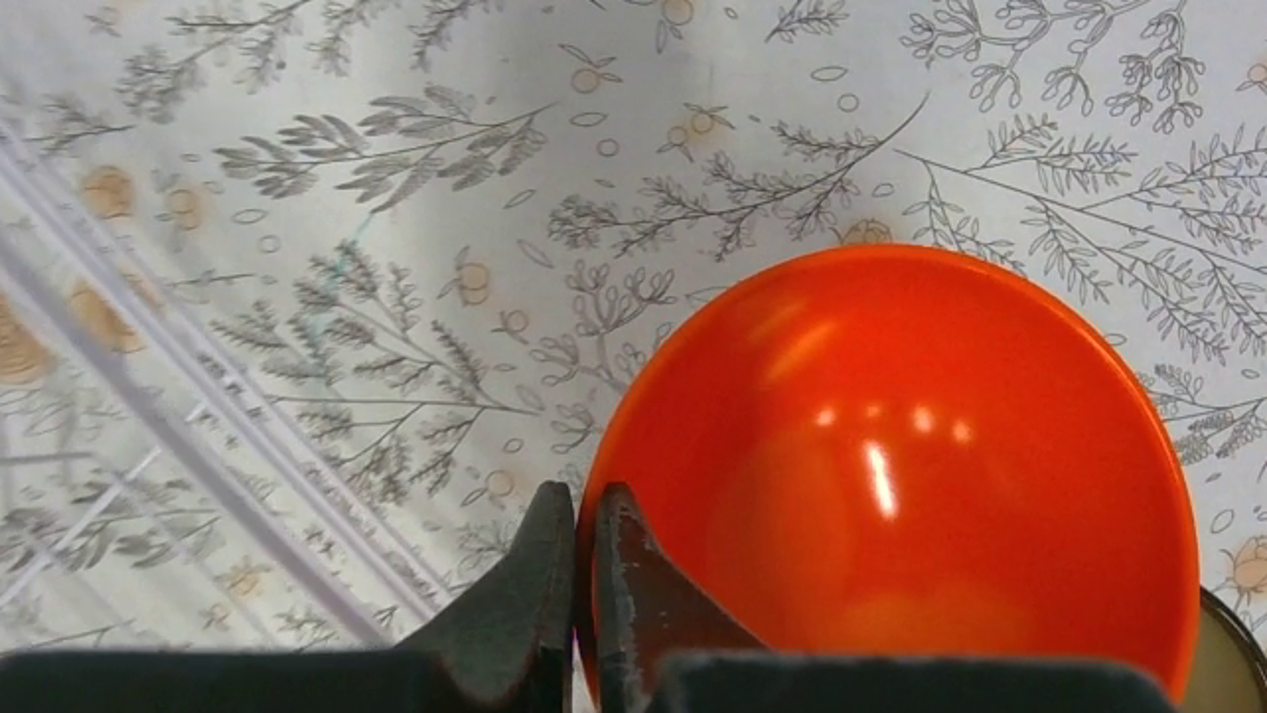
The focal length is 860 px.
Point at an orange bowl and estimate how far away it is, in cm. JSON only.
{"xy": [889, 445], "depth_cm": 17.5}
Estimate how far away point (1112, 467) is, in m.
0.157
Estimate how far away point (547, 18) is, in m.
0.275
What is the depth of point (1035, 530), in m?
0.168
